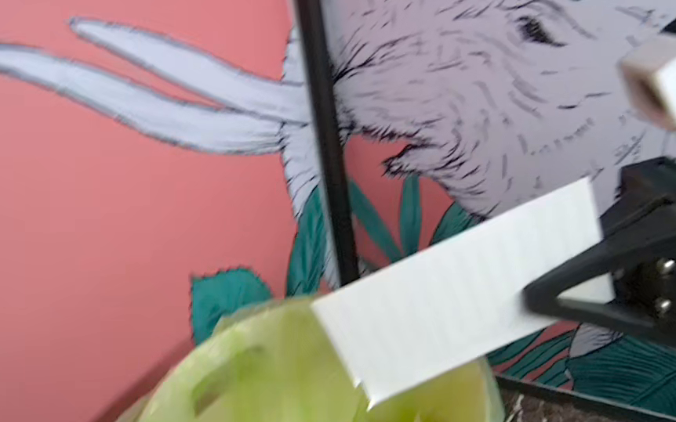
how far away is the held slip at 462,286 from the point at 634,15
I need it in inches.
18.7 inches
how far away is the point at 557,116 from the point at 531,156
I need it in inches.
2.4 inches
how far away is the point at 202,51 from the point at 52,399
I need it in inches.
15.6 inches
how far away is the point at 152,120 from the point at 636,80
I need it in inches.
20.1 inches
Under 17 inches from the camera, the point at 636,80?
yes
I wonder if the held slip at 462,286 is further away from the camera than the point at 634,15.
no
